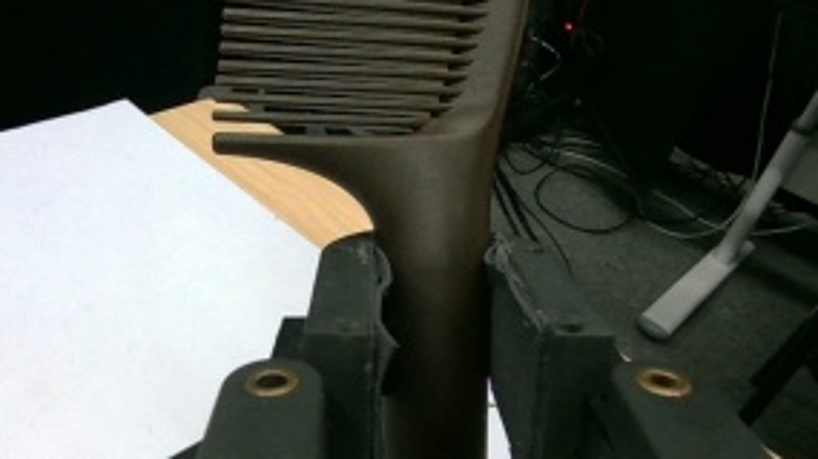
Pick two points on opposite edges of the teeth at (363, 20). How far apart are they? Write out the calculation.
True span ≈ 3.5 cm
Endpoints: (225, 20), (477, 20)
Apparent span = 477 - 225 = 252 px
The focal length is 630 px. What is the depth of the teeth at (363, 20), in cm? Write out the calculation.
Depth = focal length · true span / apparent span = 630 · 3.5 / 252 = 8.8 cm
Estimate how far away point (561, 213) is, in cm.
162.3
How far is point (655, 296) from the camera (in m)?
1.417
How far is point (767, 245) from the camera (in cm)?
161.4
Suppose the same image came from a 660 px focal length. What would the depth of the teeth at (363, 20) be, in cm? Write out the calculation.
Depth = focal length · true span / apparent span = 660 · 3.5 / 252 = 9.2 cm
